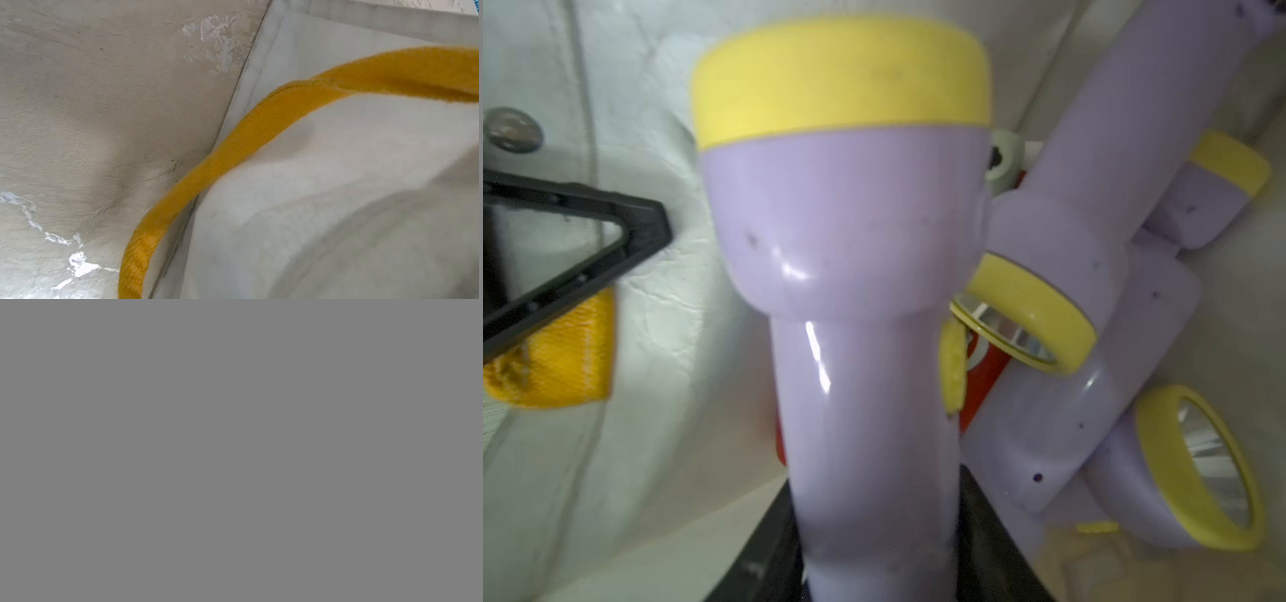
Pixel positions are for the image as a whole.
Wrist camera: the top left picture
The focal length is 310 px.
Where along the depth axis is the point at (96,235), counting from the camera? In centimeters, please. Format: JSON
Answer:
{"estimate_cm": 19.5}
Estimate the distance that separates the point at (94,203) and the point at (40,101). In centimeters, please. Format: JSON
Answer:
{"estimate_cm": 5.9}
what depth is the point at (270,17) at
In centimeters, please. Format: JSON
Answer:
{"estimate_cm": 23.9}
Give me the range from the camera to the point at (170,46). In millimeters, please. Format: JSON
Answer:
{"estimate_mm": 204}
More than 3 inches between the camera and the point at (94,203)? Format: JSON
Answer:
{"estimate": true}
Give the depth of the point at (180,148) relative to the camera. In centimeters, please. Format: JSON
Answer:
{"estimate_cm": 21.7}
